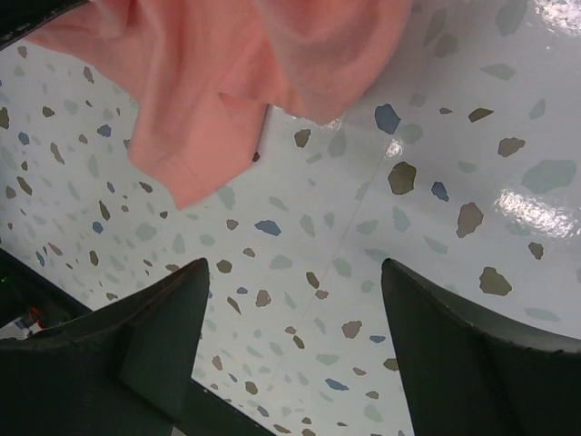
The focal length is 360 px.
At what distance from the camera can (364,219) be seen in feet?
0.69

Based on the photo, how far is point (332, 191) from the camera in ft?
0.69

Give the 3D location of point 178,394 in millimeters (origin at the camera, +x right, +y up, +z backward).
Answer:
(-38, -54, -111)

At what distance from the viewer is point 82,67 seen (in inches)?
9.82

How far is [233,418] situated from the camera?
381 mm

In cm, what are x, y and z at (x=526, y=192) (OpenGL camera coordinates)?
(10.9, 1.5, -16.9)

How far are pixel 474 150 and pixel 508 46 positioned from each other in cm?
4.5

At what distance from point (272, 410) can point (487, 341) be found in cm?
32.7

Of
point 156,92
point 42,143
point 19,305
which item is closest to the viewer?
point 156,92

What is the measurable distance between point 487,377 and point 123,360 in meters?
0.07

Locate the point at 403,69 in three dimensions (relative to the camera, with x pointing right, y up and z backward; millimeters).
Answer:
(50, 73, -167)

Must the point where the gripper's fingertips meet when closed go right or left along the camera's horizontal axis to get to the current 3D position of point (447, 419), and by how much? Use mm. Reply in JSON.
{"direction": "right", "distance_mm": 37}

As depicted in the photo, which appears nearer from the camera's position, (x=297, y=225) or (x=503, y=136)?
(x=503, y=136)

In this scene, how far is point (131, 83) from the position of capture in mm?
236

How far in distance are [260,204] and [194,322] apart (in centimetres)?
12.2

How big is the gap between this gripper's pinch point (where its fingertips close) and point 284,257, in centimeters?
10.2

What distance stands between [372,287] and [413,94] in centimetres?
12.0

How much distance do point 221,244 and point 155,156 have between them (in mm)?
79

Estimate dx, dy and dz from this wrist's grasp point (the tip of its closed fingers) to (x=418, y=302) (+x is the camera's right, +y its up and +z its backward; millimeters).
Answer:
(37, -5, 45)

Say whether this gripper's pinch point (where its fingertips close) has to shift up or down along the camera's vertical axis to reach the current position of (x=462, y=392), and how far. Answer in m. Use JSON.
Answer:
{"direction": "down", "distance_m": 0.019}

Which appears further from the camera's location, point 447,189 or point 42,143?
point 42,143

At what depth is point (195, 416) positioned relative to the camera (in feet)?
1.34

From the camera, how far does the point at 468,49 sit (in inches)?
6.03

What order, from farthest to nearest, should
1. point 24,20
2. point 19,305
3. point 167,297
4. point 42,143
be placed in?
point 19,305
point 42,143
point 24,20
point 167,297

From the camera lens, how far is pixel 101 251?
346mm

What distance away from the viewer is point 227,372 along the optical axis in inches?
13.77

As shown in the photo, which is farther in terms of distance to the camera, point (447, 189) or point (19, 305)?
point (19, 305)
